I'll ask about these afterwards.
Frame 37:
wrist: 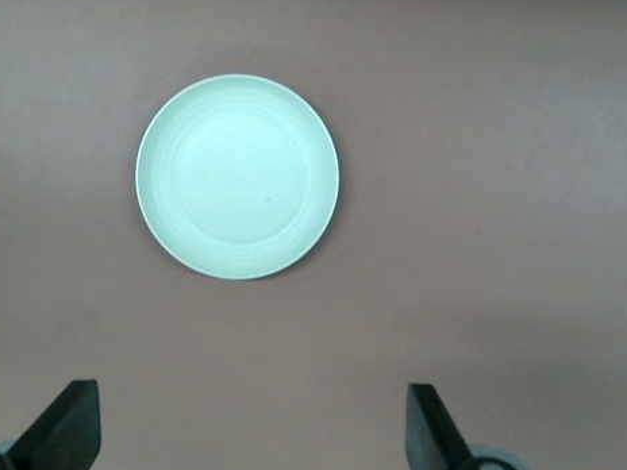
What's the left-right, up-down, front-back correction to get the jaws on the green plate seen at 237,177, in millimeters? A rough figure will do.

left by 49, up by 40, forward by 445

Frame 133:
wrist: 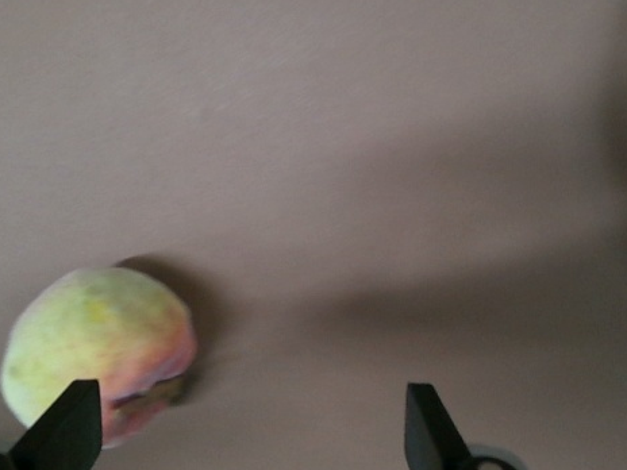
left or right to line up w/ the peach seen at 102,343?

left

